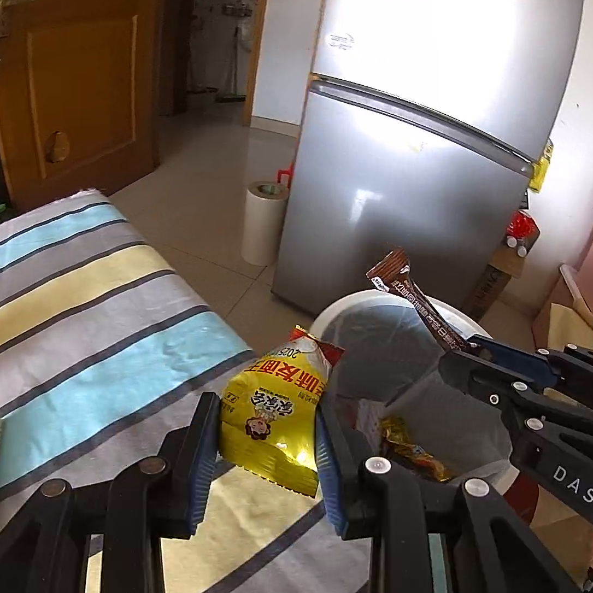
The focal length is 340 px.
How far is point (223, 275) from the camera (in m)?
1.052
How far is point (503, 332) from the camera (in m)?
1.023
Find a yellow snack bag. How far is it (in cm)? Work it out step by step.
Location: (274, 413)
Edge pixels: (221, 397), (316, 414)
Apparent span = sqrt((316 - 221)^2 + (414 - 397)^2) = 97 px
Actual span ≈ 3.1 cm
Depth = focal length * actual span / apparent span = 340 * 3.1 / 97 = 10.9 cm
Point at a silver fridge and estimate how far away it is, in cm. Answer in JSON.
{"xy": [424, 123], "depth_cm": 49.8}
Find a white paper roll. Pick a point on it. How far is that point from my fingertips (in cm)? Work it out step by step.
Where the fingertips would meet: pixel (266, 401), depth ≈ 13.1 cm
White paper roll: pixel (265, 222), depth ≈ 98.0 cm
Ahead = object depth - fingertip depth = 98.0 - 13.1 = 84.9 cm
Right of the fingertips ≈ -0.3 cm
Down from the fingertips ≈ -31.0 cm
Distance = sqrt(ahead^2 + right^2 + down^2) = sqrt(84.9^2 + (-0.3)^2 + (-31.0)^2) = 90.4 cm
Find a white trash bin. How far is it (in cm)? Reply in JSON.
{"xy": [342, 315], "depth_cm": 32.4}
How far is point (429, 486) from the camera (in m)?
0.069
